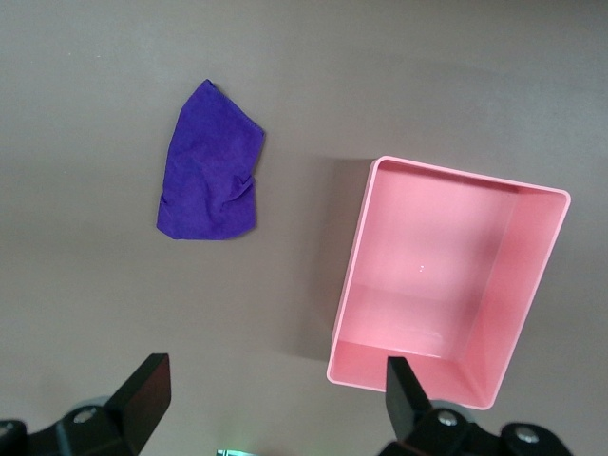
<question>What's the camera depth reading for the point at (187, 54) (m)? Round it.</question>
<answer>0.51 m</answer>
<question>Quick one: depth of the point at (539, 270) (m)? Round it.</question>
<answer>0.47 m</answer>
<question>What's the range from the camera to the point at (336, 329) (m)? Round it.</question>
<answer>0.51 m</answer>
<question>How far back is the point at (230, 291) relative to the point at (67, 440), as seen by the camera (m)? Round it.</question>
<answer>0.50 m</answer>
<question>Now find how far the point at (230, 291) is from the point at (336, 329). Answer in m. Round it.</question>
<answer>0.19 m</answer>
